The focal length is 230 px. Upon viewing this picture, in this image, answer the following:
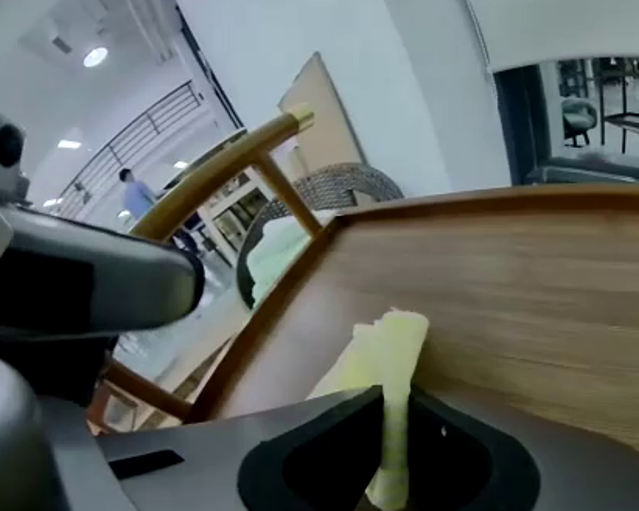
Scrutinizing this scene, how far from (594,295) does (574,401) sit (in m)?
0.053

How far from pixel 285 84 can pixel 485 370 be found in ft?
3.833

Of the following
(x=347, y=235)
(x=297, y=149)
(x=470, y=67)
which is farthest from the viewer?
(x=297, y=149)

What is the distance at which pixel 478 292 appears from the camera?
108 millimetres

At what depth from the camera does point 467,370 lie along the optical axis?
0.278 feet

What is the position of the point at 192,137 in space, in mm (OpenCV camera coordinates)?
(-2887, -2531, 4954)

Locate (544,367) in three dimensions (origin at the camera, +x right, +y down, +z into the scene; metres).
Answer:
(0.089, 0.047, 0.061)

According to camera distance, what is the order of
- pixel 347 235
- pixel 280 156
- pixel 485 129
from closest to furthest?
pixel 347 235 → pixel 485 129 → pixel 280 156

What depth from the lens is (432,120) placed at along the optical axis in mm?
390

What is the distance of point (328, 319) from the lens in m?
0.174

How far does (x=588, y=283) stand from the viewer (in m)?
0.065

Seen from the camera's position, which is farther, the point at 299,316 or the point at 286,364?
the point at 299,316

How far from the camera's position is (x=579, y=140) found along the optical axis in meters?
0.618

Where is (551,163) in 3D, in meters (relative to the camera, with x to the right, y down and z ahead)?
(0.674, -0.307, 0.468)

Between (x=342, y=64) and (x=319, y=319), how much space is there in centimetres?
64.8

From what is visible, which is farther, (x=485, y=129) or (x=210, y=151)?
(x=210, y=151)

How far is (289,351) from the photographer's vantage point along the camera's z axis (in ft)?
0.575

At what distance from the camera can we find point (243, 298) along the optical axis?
690 millimetres

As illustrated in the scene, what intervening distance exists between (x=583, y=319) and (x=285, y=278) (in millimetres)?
233

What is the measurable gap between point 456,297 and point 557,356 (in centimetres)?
6.3

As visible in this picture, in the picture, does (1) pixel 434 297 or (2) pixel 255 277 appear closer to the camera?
(1) pixel 434 297

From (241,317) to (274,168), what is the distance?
50.92 inches

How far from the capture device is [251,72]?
3.959 ft
